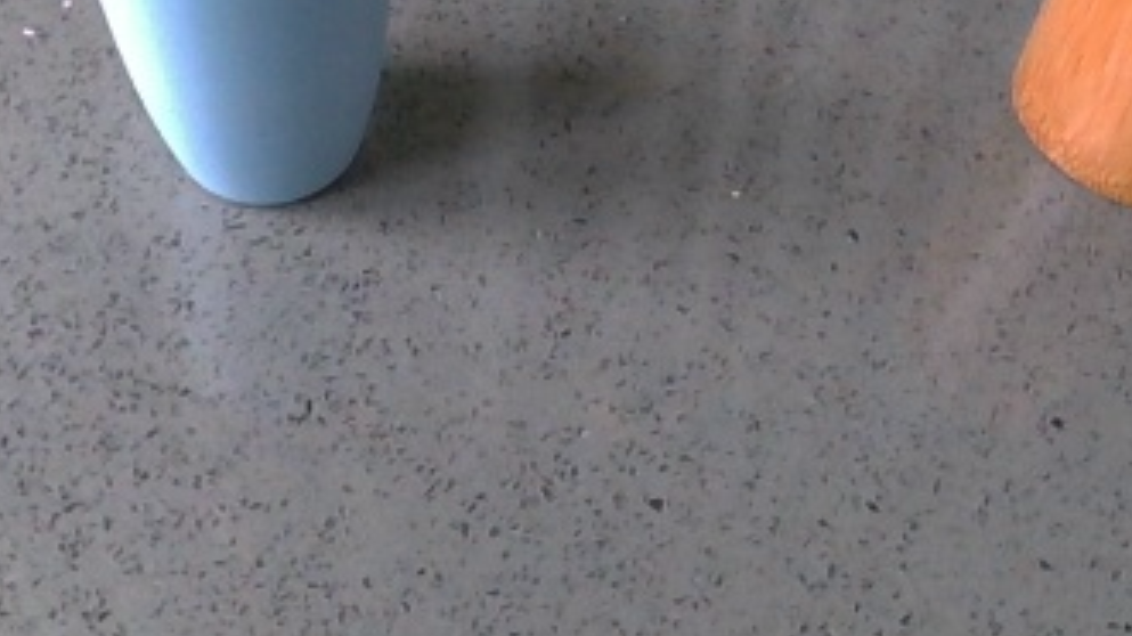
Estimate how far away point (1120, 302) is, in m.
0.367
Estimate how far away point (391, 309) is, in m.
0.358
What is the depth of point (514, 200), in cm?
38.3
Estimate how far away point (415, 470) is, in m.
0.329
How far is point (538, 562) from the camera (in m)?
0.315
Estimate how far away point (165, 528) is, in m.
0.318
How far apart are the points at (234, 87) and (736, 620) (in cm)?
17.3
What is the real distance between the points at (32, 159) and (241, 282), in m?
0.078
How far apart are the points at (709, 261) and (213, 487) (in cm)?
14.6
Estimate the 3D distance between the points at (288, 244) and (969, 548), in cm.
19.0
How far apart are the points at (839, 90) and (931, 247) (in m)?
0.059
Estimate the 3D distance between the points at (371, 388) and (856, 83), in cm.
18.3
